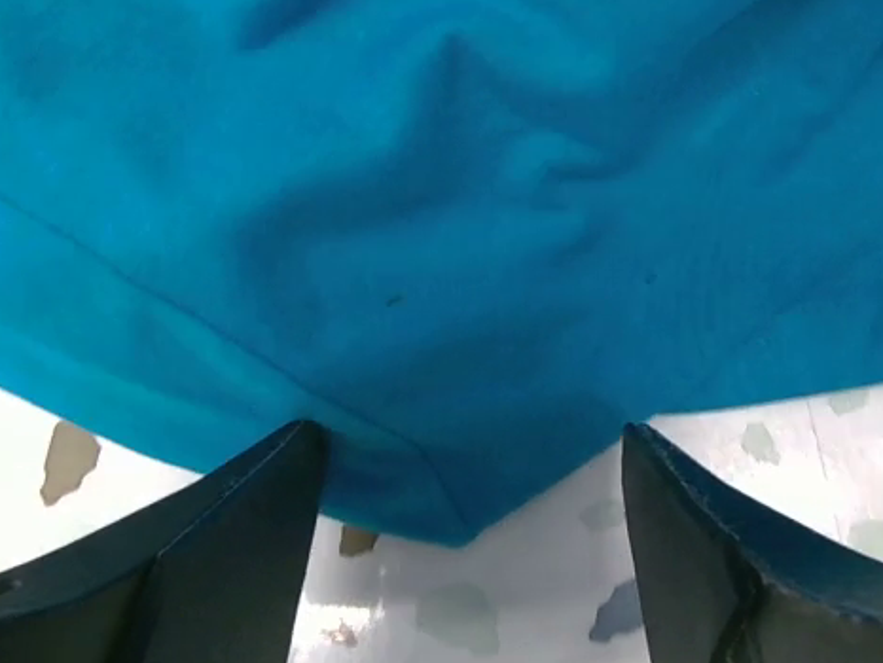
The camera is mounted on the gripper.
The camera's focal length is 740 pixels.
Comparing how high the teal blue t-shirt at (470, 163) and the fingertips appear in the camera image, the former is higher.
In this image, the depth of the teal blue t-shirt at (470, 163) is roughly 15 cm.
